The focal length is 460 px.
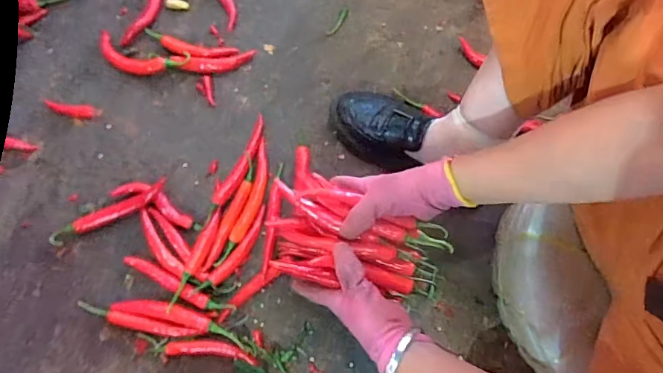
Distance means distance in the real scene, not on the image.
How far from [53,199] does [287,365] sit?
399mm

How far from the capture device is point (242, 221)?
0.641m

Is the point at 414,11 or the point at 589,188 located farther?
the point at 414,11

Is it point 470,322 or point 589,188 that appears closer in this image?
point 589,188

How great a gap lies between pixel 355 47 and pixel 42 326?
0.589 meters

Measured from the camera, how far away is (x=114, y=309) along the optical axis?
2.013ft

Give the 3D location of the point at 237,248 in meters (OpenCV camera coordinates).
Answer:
(-0.128, 0.084, 0.631)

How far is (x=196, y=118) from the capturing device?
2.262 feet

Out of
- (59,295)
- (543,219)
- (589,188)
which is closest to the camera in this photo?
(589,188)

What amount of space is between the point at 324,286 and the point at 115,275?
0.298m

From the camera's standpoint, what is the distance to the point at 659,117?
33.3cm

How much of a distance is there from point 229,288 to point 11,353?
0.966 feet

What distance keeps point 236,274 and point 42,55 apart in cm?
44.9

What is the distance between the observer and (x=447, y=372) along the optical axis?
0.423 m

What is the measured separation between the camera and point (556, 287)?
0.505 meters

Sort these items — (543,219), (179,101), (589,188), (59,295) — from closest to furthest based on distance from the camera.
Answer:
(589,188) < (543,219) < (59,295) < (179,101)

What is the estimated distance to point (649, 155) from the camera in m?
0.348

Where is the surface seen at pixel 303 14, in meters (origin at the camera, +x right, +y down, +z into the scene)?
(-0.044, -0.269, 0.727)

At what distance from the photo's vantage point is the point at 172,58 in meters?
0.698

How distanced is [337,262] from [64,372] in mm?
394

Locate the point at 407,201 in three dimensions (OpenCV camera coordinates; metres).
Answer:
(0.083, 0.016, 0.504)

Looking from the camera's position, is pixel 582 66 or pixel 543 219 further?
pixel 543 219

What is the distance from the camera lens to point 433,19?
0.735 meters
